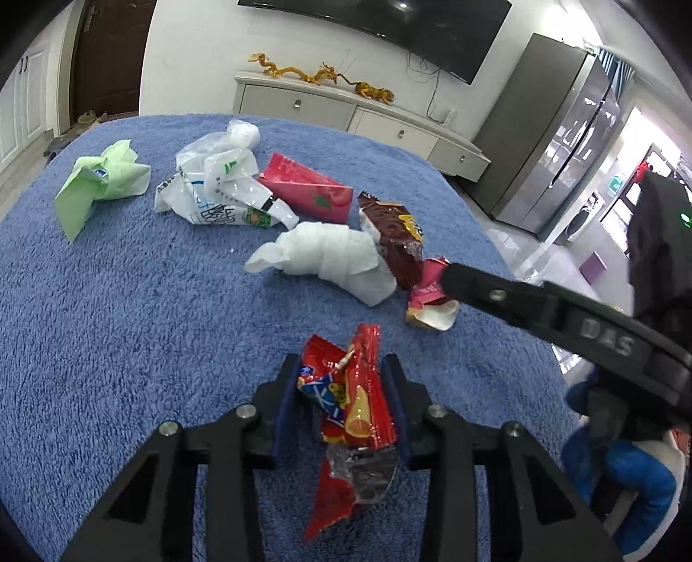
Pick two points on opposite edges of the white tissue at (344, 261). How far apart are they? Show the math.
True size ≈ 7.2 cm
Edges: (274, 242), (392, 275)
Apparent size = √((392 − 274)² + (275 − 242)²) = 123 px
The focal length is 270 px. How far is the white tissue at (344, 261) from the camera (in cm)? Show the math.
Depth = focal length × true size ÷ apparent size = 270 × 7.2 ÷ 123 = 15.8 cm
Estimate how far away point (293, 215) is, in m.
0.17
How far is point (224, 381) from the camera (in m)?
0.11
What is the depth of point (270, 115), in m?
1.06
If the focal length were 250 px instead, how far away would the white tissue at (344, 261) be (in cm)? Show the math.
Depth = focal length × true size ÷ apparent size = 250 × 7.2 ÷ 123 = 14.6 cm
